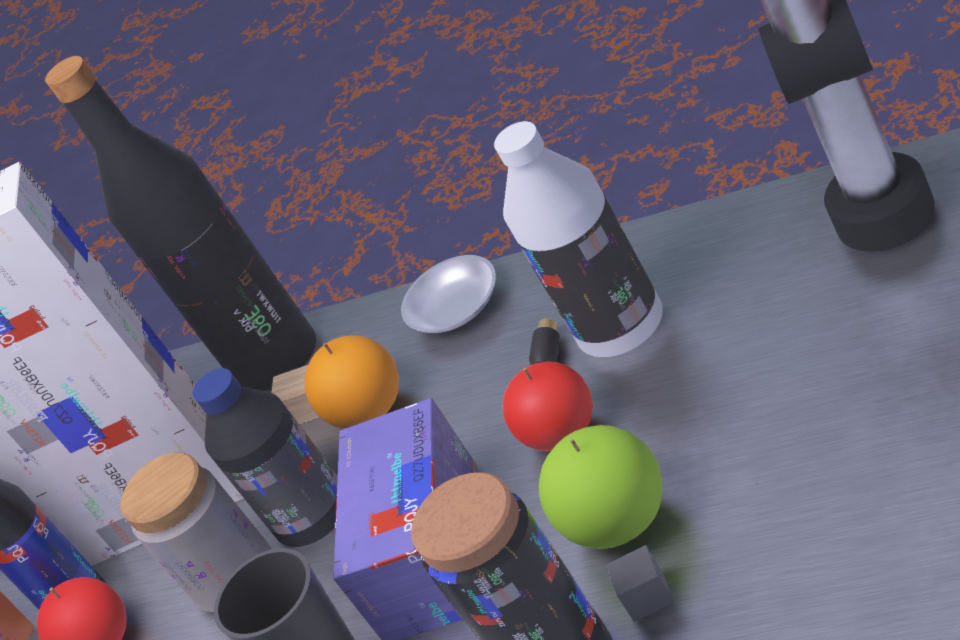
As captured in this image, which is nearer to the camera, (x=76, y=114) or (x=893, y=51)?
(x=76, y=114)

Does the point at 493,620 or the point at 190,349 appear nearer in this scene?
the point at 493,620

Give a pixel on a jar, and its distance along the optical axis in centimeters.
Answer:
[189, 525], 127.4 centimeters

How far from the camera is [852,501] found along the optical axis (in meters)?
1.16

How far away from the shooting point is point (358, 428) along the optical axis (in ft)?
4.23

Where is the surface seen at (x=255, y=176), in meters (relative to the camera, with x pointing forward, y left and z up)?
(3.452, 0.406, 0.259)

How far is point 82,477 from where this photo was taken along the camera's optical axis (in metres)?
1.38

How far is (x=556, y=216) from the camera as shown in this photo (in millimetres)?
1261

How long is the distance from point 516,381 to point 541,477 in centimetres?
10.2

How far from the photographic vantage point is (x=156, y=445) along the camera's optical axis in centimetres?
136.6

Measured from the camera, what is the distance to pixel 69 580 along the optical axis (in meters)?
1.35

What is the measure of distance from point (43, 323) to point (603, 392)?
384mm

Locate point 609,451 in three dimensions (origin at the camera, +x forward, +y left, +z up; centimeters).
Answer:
(117.6, -8.0, -8.1)

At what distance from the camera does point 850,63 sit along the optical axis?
120.1 cm

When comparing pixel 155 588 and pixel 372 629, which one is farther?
pixel 155 588

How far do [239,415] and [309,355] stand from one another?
21.8 cm

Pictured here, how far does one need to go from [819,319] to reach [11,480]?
1.908ft

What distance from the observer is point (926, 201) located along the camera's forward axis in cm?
128.5
